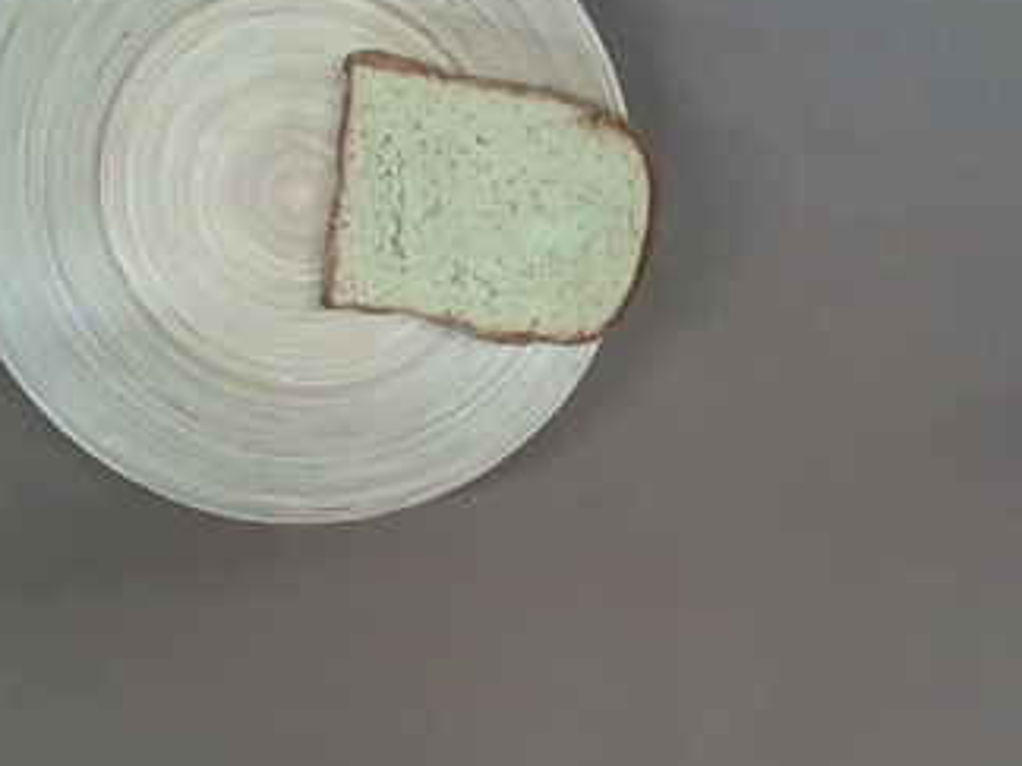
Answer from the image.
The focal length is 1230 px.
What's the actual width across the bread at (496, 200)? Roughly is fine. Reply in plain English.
14 cm wide.

